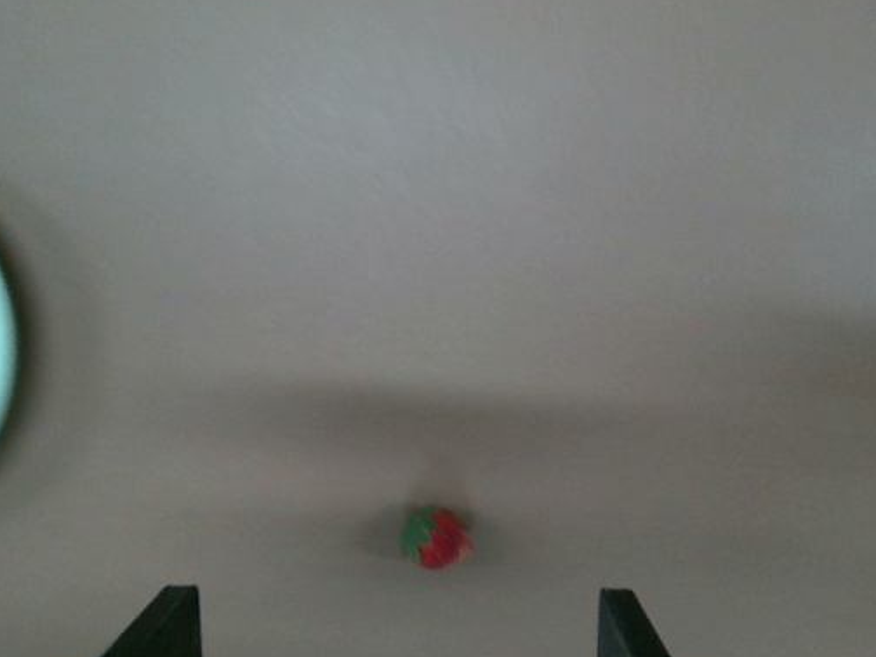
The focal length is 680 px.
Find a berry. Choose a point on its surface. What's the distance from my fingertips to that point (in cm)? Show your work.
Where the fingertips would meet: at (401, 602), depth ≈ 16.4 cm
Berry: at (435, 537), depth ≈ 33.1 cm
Forward = object depth − fingertip depth = 33.1 − 16.4 = 16.7 cm
Right of the fingertips ≈ 0.6 cm
Down from the fingertips ≈ 3.1 cm
Total distance = √(forward² + right² + down²) = √(16.7² + 0.6² + 3.1²) = 17.0 cm
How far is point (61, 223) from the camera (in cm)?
32.4
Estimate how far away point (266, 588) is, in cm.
35.4
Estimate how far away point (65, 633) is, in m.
0.350
